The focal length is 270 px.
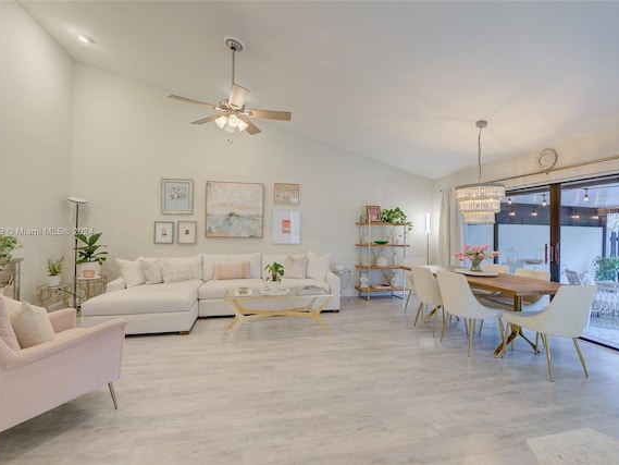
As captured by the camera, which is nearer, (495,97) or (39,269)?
(495,97)

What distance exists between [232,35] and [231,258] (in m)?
3.20

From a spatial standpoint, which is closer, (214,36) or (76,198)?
(214,36)

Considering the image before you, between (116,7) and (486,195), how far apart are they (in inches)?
181

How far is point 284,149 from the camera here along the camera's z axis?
16.9 ft

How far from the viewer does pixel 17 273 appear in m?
3.03

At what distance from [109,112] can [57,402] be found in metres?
4.56

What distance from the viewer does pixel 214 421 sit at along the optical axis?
1.77m

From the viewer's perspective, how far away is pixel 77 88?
432 cm

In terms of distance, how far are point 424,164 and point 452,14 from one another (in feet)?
11.2

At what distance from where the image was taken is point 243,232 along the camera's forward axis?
16.3ft

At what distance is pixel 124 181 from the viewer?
4.54 meters

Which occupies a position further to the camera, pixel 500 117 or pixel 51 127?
pixel 51 127

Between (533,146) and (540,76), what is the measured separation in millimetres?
1588

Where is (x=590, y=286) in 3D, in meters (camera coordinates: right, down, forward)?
(2.35, 0.46, 2.34)

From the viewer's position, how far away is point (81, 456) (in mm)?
1467

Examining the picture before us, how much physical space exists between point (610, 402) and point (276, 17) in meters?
4.11

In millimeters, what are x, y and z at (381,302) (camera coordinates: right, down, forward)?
(1308, 1277, 5003)

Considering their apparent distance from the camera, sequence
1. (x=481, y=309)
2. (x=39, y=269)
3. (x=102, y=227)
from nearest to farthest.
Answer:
(x=481, y=309), (x=39, y=269), (x=102, y=227)

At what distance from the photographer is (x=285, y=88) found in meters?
3.64

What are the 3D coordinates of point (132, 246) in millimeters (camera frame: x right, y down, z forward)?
(-3049, 244, 4566)

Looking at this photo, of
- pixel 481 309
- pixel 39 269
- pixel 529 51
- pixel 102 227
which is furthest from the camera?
pixel 102 227

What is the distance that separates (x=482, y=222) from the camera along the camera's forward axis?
11.1 ft
